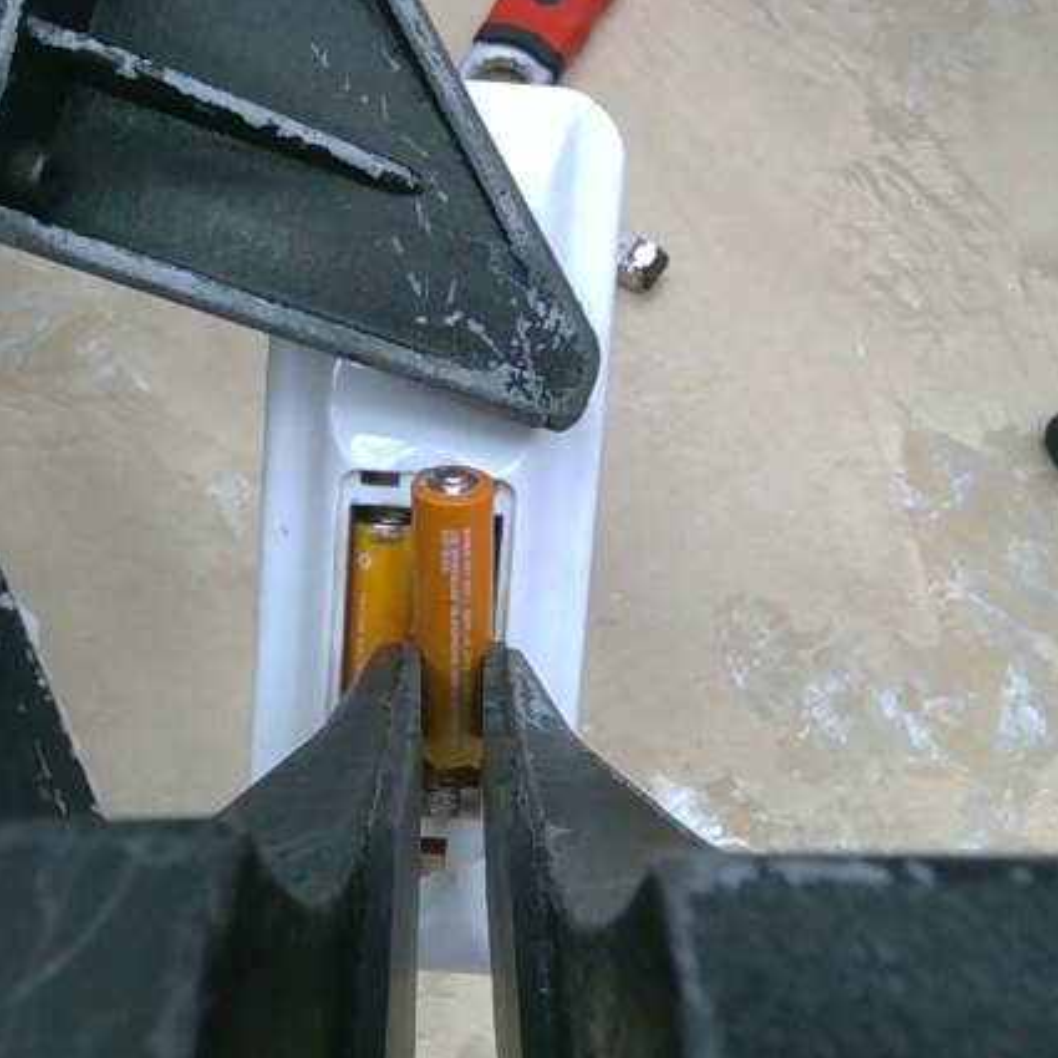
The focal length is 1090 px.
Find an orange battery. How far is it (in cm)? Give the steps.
Location: (454, 494)
Opposite edges: (454, 466), (454, 767)
Apparent span = 767 - 466 = 301 px
True span ≈ 3.8 cm
Distance = focal length × true span / apparent span = 1090 × 3.8 / 301 = 13.8 cm
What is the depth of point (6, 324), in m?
0.35
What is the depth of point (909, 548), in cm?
32.4
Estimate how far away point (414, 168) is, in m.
0.14
